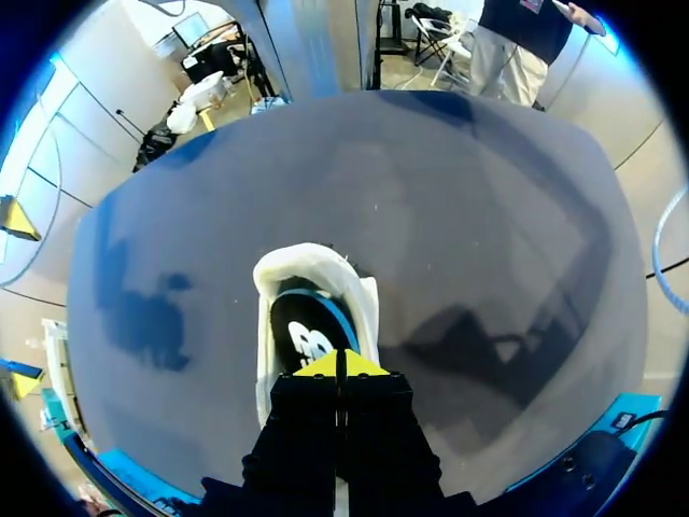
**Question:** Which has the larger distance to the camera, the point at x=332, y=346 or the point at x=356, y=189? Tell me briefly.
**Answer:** The point at x=356, y=189, by depth.

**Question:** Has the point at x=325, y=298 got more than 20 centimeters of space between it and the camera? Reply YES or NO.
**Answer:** NO.

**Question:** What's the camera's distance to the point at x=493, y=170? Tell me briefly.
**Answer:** Close to 23.9 centimeters.

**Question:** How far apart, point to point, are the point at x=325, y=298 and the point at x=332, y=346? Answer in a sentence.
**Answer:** The distance is about 2.9 centimeters.

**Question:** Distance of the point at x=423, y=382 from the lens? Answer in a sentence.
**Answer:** I'd say 19.2 centimeters.

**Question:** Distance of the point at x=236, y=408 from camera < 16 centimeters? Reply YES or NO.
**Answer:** NO.

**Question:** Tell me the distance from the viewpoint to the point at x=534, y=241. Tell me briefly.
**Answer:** 21.2 centimeters from the camera.

